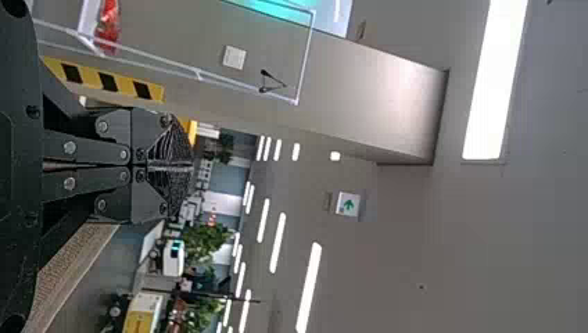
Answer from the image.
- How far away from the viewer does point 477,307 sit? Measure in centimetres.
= 160.2
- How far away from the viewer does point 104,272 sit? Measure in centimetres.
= 407.9
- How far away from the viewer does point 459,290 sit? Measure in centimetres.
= 174.4
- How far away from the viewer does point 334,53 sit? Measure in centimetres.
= 202.4
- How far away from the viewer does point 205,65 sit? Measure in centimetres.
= 184.0
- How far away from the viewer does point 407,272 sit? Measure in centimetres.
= 222.9
